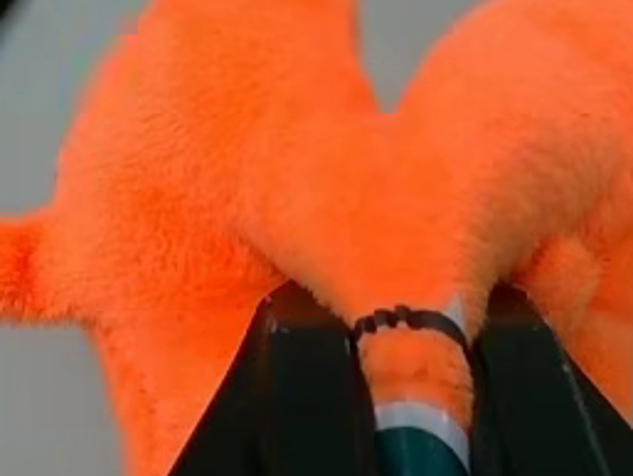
Q: Depth check: is the spot at pixel [230, 457] in front of the spot at pixel [311, 57] from the camera's point of view? Answer yes or no.
A: yes
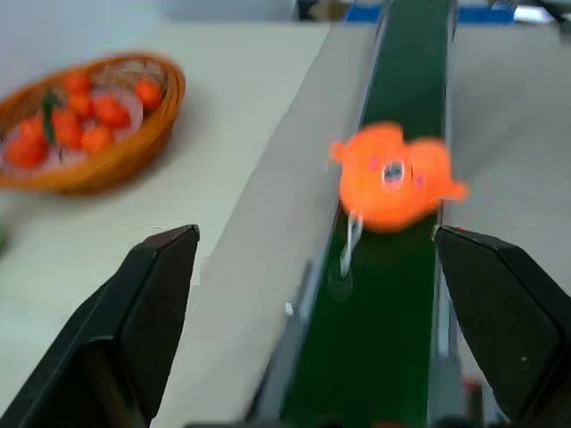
Q: Depth check: is the spot at pixel [127, 108] in front of the spot at pixel [335, 355] from the camera's point of view? Answer yes or no.
A: no
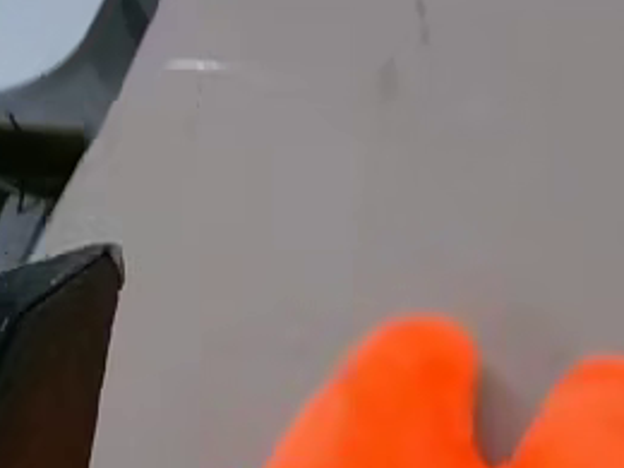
Q: Depth check: is the spot at pixel [490, 253] in front of the spot at pixel [241, 121] from the camera's point of view? Answer yes or no.
A: yes
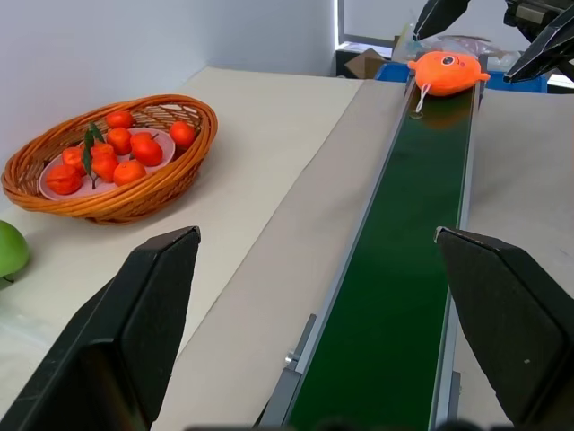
Q: Depth check: is the spot at pixel [122, 325] in front of the spot at pixel [546, 31] from the camera's point of view? Answer yes or no.
A: yes
